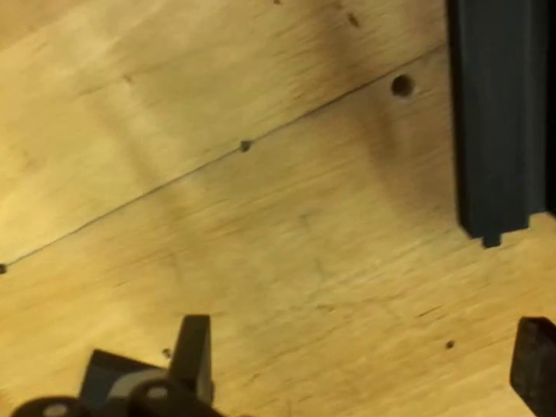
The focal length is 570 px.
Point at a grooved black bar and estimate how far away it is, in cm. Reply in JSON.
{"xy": [494, 5], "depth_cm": 20.5}
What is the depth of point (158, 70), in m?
0.23
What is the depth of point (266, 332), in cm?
28.5
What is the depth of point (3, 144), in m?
0.24
